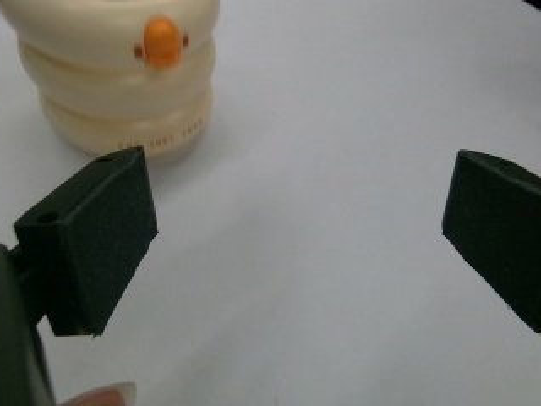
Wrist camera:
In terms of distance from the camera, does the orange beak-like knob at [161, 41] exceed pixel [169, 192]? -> nope
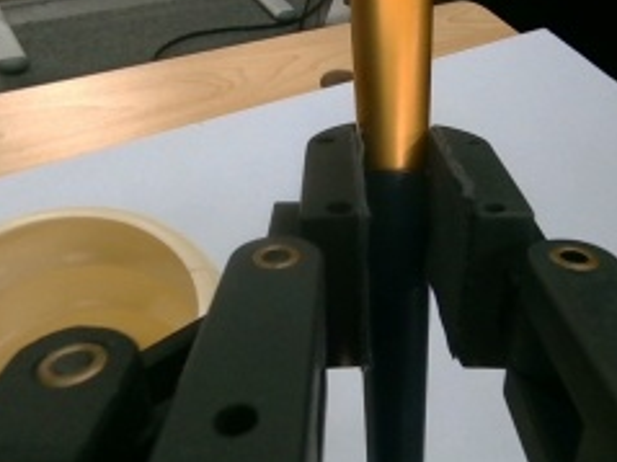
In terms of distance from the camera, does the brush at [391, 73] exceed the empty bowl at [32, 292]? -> nope
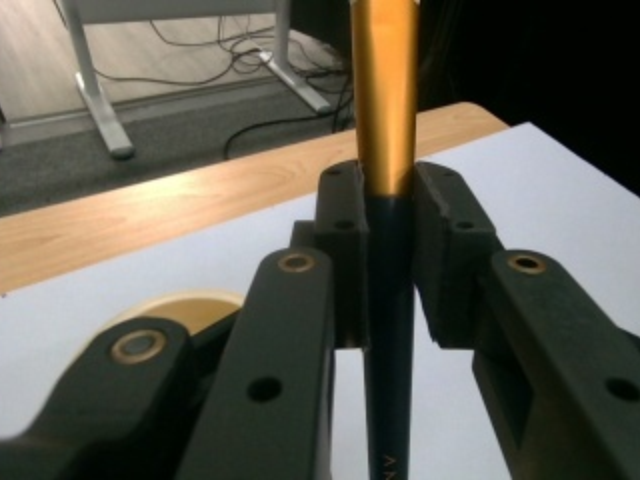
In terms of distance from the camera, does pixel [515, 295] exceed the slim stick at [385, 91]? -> nope
